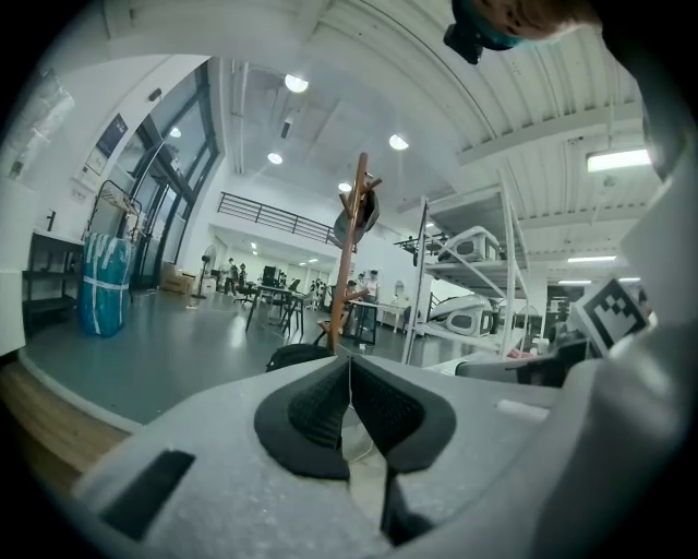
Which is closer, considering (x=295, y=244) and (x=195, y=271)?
(x=195, y=271)

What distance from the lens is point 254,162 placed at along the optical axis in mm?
4626

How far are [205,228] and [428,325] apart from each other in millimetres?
6081

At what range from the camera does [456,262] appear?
0.92m

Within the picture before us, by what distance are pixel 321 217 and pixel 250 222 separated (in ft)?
9.00

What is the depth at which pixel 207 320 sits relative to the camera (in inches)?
87.09

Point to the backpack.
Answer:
[296,356]

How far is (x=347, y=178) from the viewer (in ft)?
18.47

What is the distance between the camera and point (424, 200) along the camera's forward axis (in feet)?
3.83

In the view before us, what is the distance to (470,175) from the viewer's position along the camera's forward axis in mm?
1587

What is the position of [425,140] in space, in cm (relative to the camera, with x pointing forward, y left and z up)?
(131.3, -79.1, 138.9)

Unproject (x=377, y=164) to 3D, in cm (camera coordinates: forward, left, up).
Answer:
(459.4, -92.0, 352.5)

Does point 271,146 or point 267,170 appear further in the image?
point 267,170

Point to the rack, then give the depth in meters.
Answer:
[349,251], 0.541 meters

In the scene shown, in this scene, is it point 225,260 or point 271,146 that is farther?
point 225,260

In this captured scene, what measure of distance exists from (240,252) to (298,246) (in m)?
2.09

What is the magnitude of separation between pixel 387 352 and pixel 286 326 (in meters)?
1.78

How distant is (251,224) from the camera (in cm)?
511.1

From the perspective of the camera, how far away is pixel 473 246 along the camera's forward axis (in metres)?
0.80
